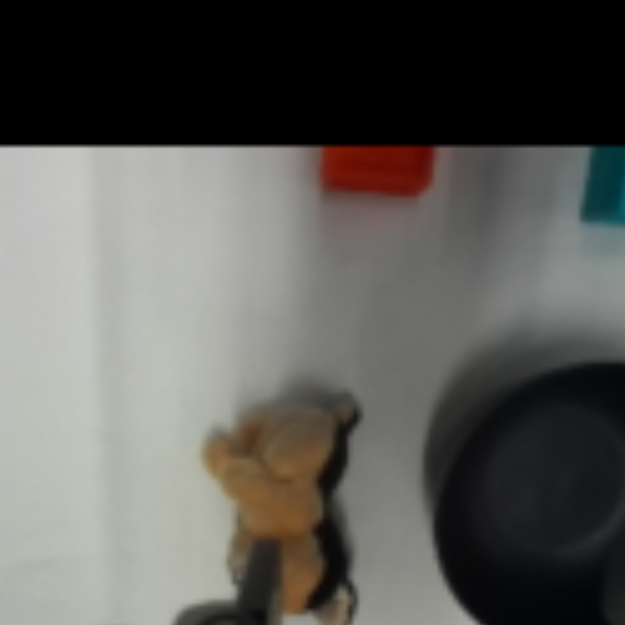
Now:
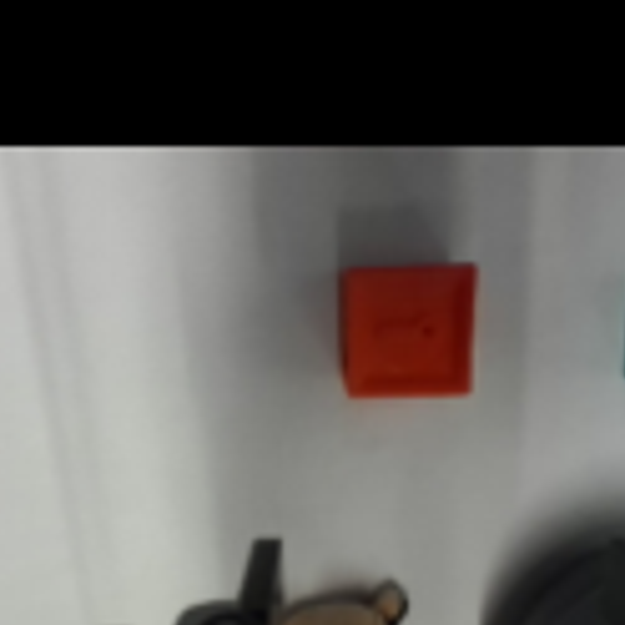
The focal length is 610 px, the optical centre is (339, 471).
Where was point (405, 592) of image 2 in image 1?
[359, 405]
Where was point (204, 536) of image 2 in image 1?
[182, 323]
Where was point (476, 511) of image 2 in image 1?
[432, 331]
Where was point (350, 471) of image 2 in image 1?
[321, 276]
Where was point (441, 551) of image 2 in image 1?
[396, 366]
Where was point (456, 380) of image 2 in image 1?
[421, 170]
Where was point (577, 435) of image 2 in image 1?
[530, 268]
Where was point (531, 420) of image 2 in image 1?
[491, 248]
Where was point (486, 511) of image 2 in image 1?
[441, 332]
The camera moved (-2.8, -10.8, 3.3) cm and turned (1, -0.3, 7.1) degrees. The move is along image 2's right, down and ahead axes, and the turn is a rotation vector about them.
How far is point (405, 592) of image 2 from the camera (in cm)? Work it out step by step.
In image 1: (359, 405)
Lens distortion: small
Without the rotation = (359, 405) rotated by (-1, 0.3, -7.1) degrees = (355, 414)
Disparity in y = 414 - 592 = -178 px
Pixels from centre = 414 - 471 = -57 px
Depth = (focal length * move down - pixels from centre * move ahead) / disparity = (610 * (-10.8) - (-57) * 3.3) / (-178) = (-6588 - (-188.1)) / (-178) = -6399.9 / (-178) = 36.0 cm
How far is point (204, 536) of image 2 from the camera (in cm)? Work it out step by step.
In image 1: (182, 323)
Lens distortion: small
Without the rotation = (182, 323) rotated by (-1, 0.3, -7.1) degrees = (170, 355)
Disparity in y = 355 - 536 = -181 px
Pixels from centre = 355 - 471 = -116 px
Depth = (focal length * move down - pixels from centre * move ahead) / disparity = (610 * (-10.8) - (-116) * 3.3) / (-181) = (-6588 - (-382.8)) / (-181) = -6205.2 / (-181) = 34.3 cm
